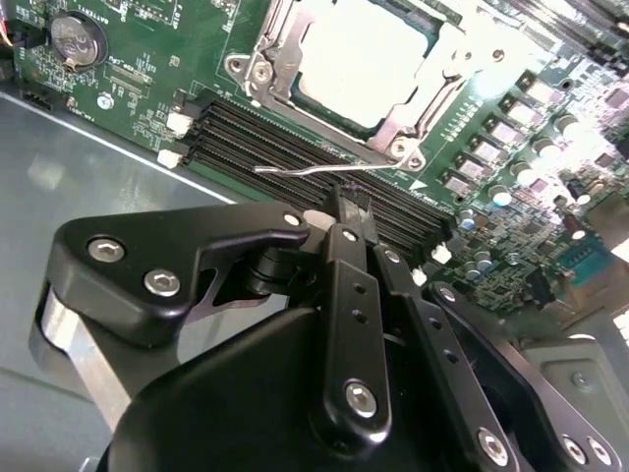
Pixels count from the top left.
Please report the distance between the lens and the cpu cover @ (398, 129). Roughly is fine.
17 cm
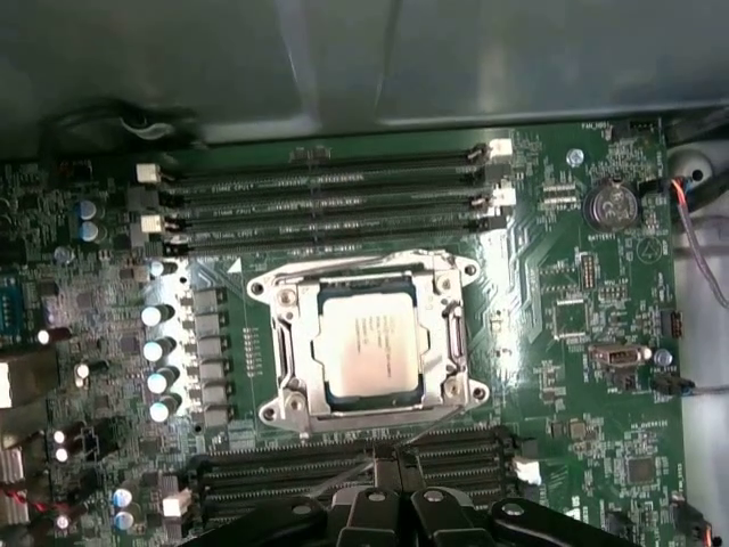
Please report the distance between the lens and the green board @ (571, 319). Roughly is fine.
21 cm
